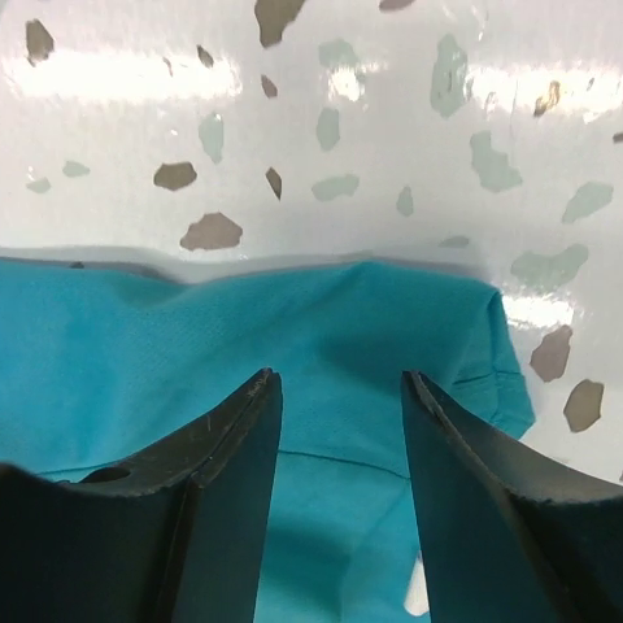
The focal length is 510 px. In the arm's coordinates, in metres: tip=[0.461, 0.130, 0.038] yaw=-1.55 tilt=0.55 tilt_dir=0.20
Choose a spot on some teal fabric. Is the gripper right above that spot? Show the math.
Teal fabric: at (55, 370)
Spot straight below the gripper: (347, 351)
Gap right in the picture ≈ -0.104 m
Gap up in the picture ≈ -0.010 m
Picture right, in the arm's axes = (cos(yaw), sin(yaw)) = (cos(-1.55), sin(-1.55)) = (0.021, -1.000)
Picture up, in the arm's axes = (-sin(yaw), cos(yaw)) = (1.000, 0.021)
Move = gap right × picture right + gap up × picture up = -0.104 × (0.021, -1.000) + (-0.010) × (1.000, 0.021) = (-0.012, 0.104) m
New position = tip + move = (0.461, 0.130) + (-0.012, 0.104) = (0.449, 0.234) m
Distance to move = √((-0.012)² + 0.104²) = 0.105 m
Lined up (within 0.02 m)? 0.105 ≥ 0.02, so no
